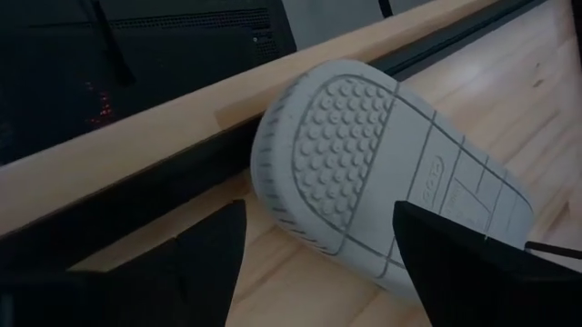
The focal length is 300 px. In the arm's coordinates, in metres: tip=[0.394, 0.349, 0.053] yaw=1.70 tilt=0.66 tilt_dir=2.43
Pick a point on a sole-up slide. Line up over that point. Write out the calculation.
Sole-up slide: pixel (365, 173)
Going straight down, the gripper lands at: (320, 217)
Gap right in the image ≈ 0.015 m
Gap up in the image ≈ 0.016 m
Image right, in the arm's axes = (cos(yaw), sin(yaw)) = (cos(1.70), sin(1.70)) = (-0.129, 0.992)
Image up, in the arm's axes = (-sin(yaw), cos(yaw)) = (-0.992, -0.129)
Move = gap right × image right + gap up × image up = 0.015 × (-0.129, 0.992) + 0.016 × (-0.992, -0.129) = (-0.018, 0.013) m
Goal = tip + move = (0.394, 0.349) + (-0.018, 0.013) = (0.376, 0.362) m
Distance to move = √((-0.018)² + 0.013²) = 0.022 m
Lined up already (within 0.02 m)? 0.022 ≥ 0.02, so no
